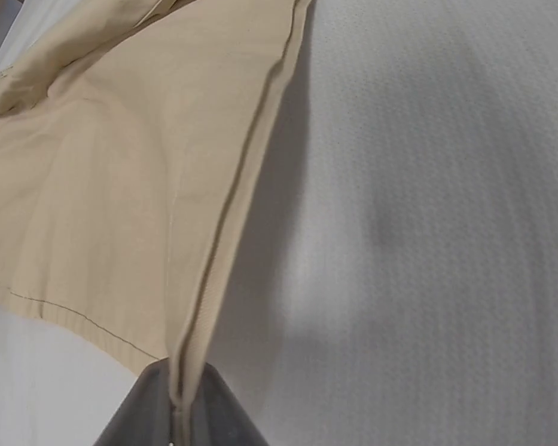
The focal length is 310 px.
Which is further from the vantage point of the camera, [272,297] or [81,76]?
[81,76]

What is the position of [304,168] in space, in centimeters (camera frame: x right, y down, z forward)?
(1.0, -2.0, 11.6)

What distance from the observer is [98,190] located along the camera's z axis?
0.154 metres

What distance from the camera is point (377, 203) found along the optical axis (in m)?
0.102

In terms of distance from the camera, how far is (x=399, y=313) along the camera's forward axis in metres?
0.092

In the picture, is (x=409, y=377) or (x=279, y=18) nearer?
(x=409, y=377)

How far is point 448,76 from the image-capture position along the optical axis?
0.324 ft

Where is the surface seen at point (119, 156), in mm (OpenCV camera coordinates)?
(-87, -37, 153)

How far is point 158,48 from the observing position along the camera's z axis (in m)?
0.149

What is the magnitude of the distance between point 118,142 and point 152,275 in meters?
0.083

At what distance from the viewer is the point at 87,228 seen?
152 mm

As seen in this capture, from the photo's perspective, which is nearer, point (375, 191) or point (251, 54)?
point (375, 191)

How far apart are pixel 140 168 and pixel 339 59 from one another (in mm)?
106

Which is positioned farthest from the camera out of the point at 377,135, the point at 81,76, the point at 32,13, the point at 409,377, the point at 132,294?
the point at 32,13

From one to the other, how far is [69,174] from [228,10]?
14.1 centimetres

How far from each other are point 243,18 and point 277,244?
4.32 inches

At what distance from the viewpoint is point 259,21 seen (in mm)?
130

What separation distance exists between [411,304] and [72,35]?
265mm

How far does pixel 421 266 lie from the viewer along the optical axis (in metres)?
0.092

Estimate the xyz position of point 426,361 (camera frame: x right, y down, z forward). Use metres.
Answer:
(0.043, 0.038, 0.085)

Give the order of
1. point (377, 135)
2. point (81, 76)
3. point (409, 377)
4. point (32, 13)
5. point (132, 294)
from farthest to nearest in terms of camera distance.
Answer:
1. point (32, 13)
2. point (81, 76)
3. point (132, 294)
4. point (377, 135)
5. point (409, 377)

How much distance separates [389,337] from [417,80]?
0.084m

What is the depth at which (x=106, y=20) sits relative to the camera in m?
0.167
